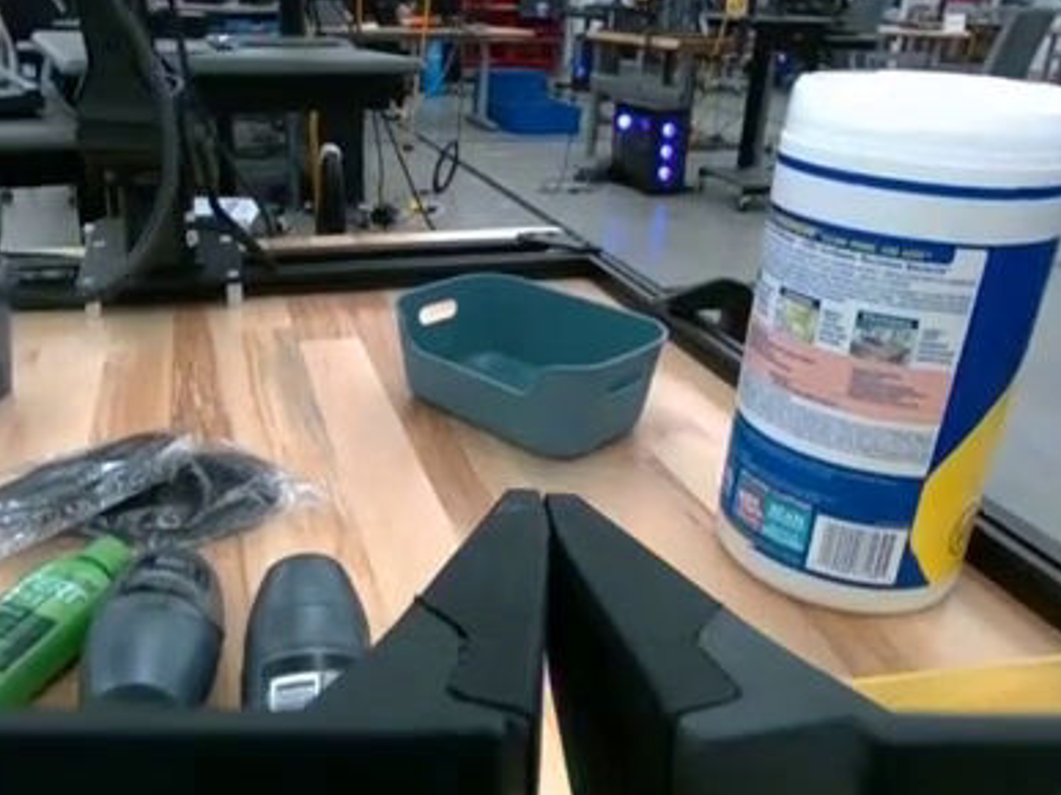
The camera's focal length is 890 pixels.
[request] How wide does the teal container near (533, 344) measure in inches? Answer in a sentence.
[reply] To fit around the teal container near (533, 344), the fingers should spread 6.3 inches.
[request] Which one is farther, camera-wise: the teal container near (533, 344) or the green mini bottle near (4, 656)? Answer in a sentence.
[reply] Of the teal container near (533, 344) and the green mini bottle near (4, 656), the one farther from the camera is the teal container.
